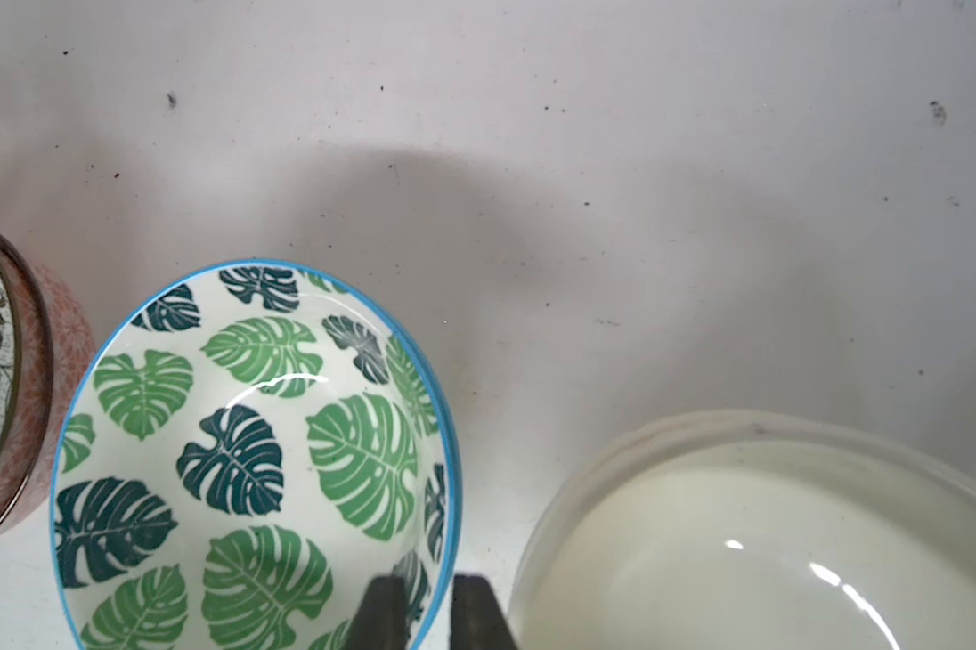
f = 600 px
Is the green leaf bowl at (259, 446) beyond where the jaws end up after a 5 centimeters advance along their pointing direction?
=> yes
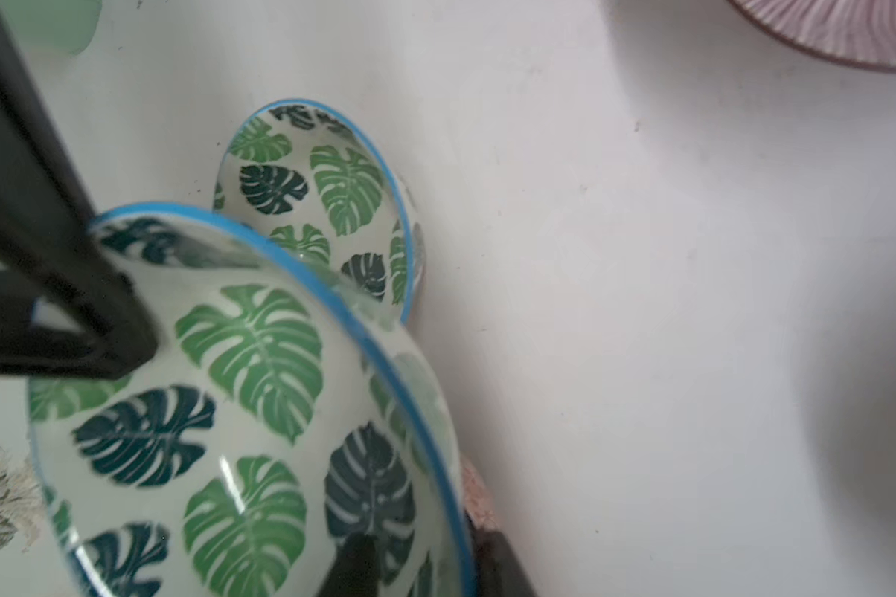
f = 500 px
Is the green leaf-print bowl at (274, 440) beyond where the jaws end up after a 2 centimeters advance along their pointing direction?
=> yes
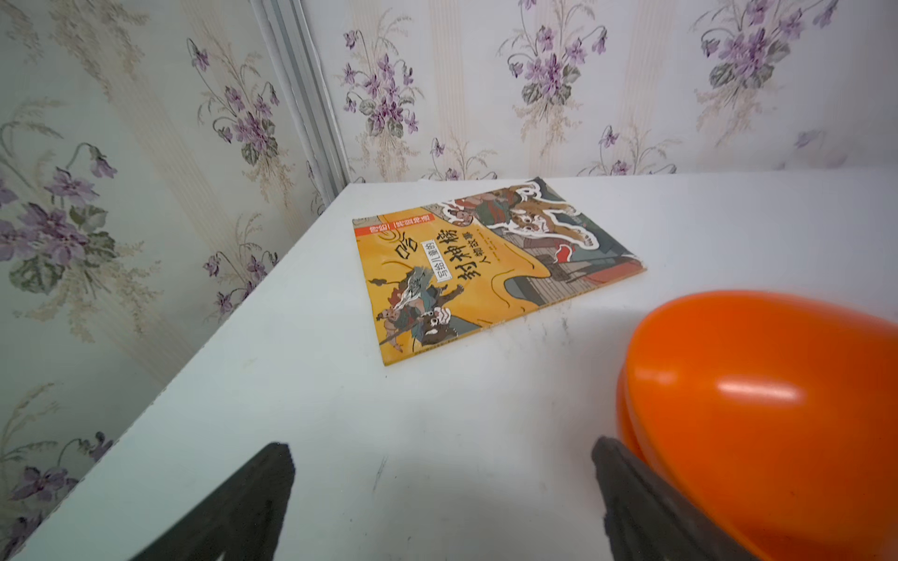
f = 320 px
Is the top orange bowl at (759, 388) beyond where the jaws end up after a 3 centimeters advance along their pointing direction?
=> yes
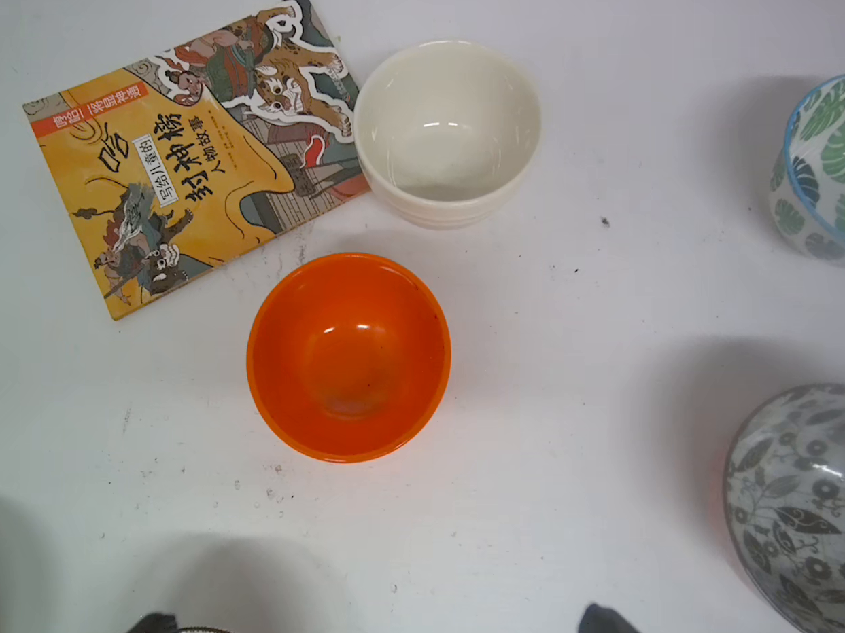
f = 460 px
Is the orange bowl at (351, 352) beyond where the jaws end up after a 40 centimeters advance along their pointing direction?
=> no
